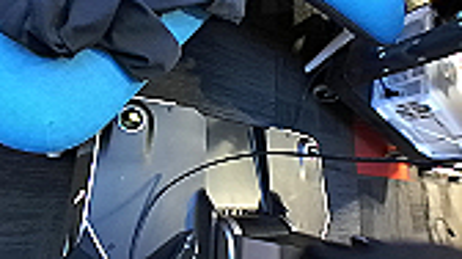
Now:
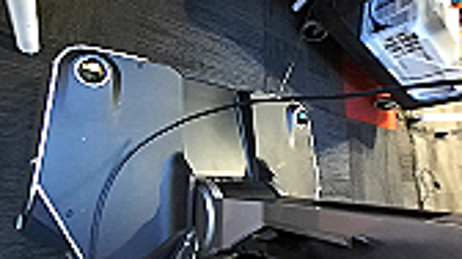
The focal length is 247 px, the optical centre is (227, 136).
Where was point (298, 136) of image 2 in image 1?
[308, 169]
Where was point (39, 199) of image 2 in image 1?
[87, 234]
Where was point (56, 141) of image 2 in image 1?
[101, 182]
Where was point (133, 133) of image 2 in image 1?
[163, 172]
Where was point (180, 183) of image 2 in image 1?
[203, 218]
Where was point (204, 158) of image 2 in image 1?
[223, 192]
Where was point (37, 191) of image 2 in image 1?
[86, 227]
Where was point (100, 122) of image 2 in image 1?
[136, 164]
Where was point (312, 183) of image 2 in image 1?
[320, 214]
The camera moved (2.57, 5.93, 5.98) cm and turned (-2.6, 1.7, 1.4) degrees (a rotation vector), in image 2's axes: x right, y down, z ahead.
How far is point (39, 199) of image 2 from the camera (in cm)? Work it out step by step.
In image 1: (87, 234)
Lens distortion: small
Corrected for the turn = (87, 234) rotated by (2.6, -1.7, -1.4) degrees = (82, 226)
Parallax in x = 82 − 39 = 43 px
Pixels from centre = 82 − 227 = -145 px
Depth = (focal length × move right − pixels from centre × move ahead) ÷ parallax = (247 × 2.57 − (-145) × 5.98) ÷ 43 = (634.79 − (-867.1)) ÷ 43 = 1501.89 ÷ 43 = 34.9 cm
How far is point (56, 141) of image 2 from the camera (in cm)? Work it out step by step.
In image 1: (101, 182)
Lens distortion: small
Corrected for the turn = (101, 182) rotated by (2.6, -1.7, -1.4) degrees = (94, 174)
Parallax in x = 94 − 56 = 38 px
Pixels from centre = 94 − 227 = -133 px
Depth = (focal length × move right − pixels from centre × move ahead) ÷ parallax = (247 × 2.57 − (-133) × 5.98) ÷ 38 = (634.79 − (-795.34)) ÷ 38 = 1430.13 ÷ 38 = 37.6 cm
